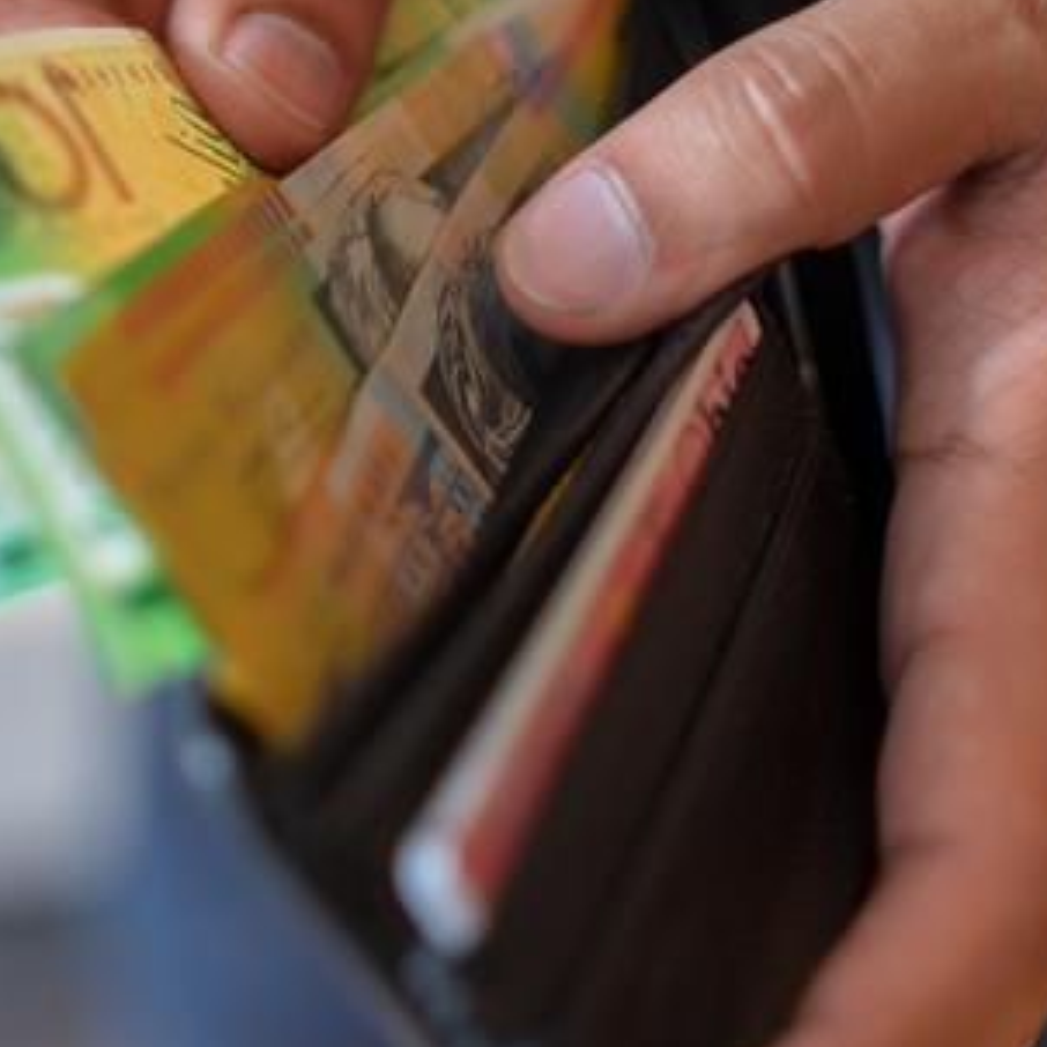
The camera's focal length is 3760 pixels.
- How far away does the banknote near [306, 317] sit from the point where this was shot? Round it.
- 0.42 m
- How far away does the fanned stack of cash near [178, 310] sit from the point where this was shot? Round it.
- 0.40 m
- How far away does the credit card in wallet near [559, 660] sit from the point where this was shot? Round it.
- 0.38 m
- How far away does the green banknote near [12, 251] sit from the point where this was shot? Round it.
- 0.40 m
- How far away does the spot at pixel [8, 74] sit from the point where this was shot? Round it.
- 0.43 m
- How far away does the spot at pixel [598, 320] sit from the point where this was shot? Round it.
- 0.44 m
